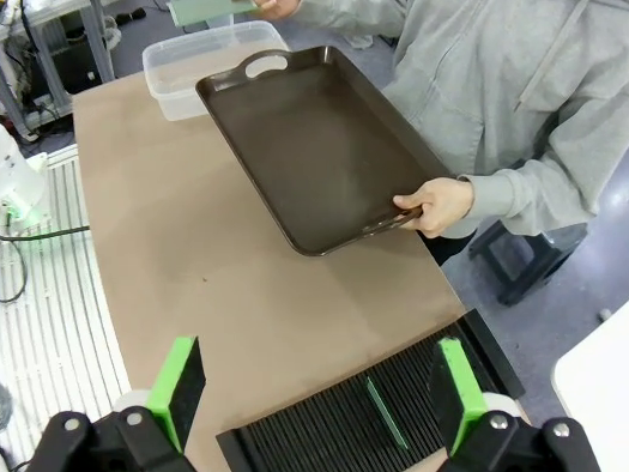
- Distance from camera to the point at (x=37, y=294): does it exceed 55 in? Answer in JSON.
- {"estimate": false}
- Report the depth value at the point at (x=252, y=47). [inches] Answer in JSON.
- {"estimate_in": 40.4}
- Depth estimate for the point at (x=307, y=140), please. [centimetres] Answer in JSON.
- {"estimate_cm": 68.6}
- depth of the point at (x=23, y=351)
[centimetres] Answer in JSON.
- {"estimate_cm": 76.6}
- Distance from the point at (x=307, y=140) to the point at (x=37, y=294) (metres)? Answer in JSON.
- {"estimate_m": 0.699}
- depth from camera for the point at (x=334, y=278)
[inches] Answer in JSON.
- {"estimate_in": 30.2}
